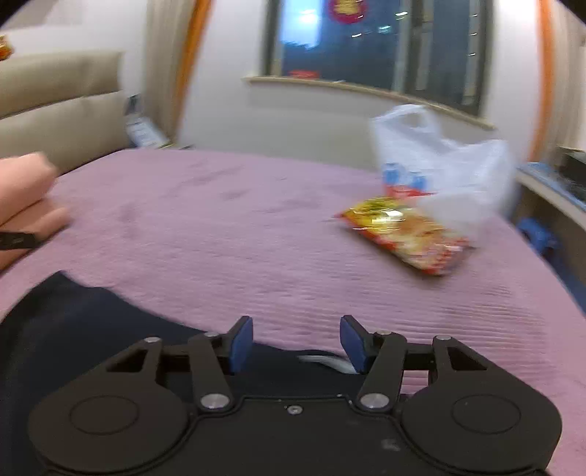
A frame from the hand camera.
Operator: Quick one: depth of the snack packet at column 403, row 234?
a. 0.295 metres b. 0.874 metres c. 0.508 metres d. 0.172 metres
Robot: c
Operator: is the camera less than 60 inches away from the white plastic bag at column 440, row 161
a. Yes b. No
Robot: a
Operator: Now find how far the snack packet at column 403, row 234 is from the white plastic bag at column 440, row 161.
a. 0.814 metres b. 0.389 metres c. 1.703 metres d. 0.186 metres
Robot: b
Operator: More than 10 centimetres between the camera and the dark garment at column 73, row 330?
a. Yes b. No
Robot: a
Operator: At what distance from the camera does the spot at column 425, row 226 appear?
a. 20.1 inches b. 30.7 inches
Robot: a
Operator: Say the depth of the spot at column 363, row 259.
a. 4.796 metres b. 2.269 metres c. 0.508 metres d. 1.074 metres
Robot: c
